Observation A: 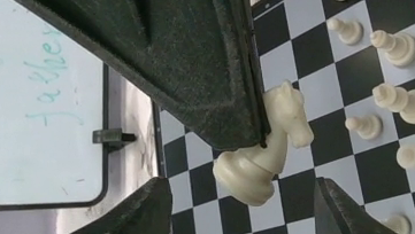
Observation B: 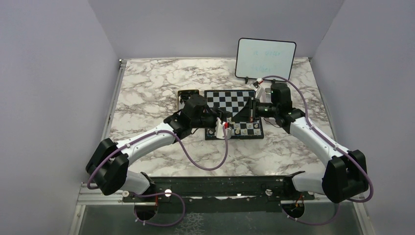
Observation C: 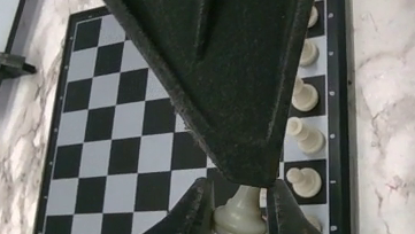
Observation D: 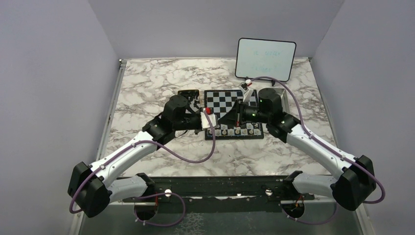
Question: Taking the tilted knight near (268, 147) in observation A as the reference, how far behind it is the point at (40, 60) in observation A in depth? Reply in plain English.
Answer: Close to 41.1 cm.

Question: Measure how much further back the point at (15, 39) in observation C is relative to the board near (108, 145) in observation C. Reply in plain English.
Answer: 14.1 cm.

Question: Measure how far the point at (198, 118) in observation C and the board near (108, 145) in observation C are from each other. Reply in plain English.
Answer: The distance is about 33.0 cm.

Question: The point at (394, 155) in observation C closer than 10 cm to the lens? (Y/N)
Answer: N

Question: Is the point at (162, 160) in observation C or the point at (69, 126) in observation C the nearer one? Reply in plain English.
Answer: Should be the point at (162, 160) in observation C.

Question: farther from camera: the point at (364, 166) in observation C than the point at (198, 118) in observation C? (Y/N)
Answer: Y

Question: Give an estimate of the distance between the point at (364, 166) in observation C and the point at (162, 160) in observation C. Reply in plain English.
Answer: Best guess: 16.0 cm.

